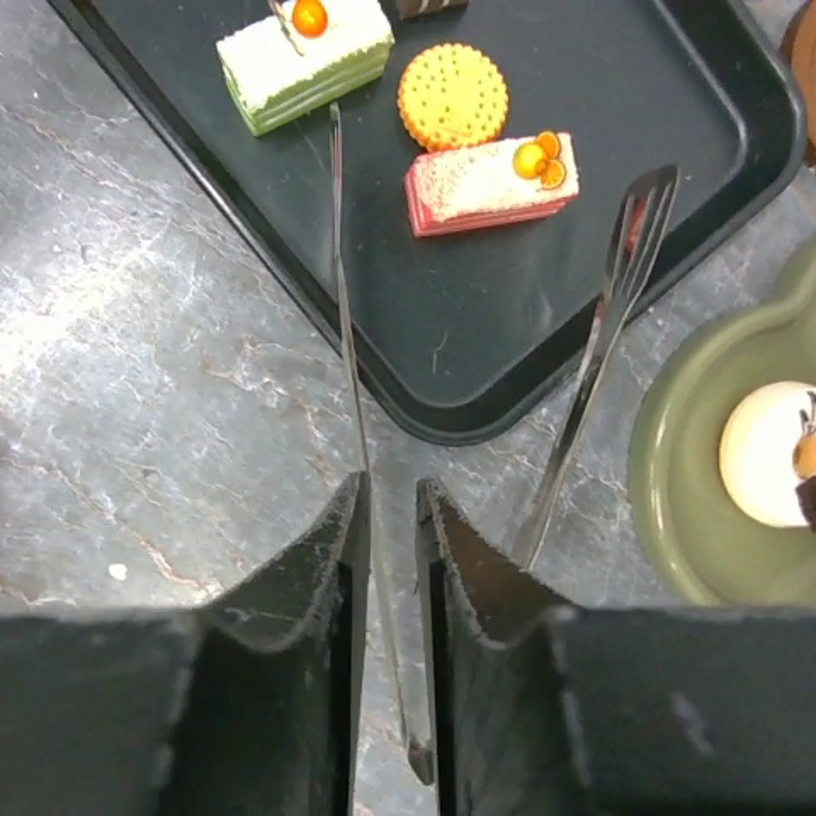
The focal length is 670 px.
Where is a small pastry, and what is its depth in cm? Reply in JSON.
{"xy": [794, 441], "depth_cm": 29.3}
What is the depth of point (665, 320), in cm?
31.9
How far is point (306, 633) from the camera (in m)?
0.064
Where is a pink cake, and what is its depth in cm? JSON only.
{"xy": [468, 187], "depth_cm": 26.5}
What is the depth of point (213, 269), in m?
0.284
